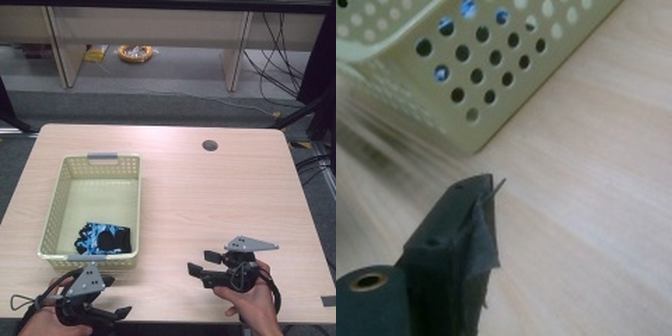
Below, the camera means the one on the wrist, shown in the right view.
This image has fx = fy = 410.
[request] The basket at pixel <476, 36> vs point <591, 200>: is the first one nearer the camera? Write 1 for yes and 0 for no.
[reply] 0
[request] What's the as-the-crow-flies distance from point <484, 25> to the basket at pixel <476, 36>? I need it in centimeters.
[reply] Approximately 1.1 cm.
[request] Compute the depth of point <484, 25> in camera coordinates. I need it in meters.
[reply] Approximately 0.211 m.
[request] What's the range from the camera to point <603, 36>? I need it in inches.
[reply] Approximately 10.2 in.
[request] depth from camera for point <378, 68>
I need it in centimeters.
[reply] Approximately 21.1 cm.
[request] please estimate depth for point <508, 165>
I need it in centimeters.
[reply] Approximately 22.7 cm.
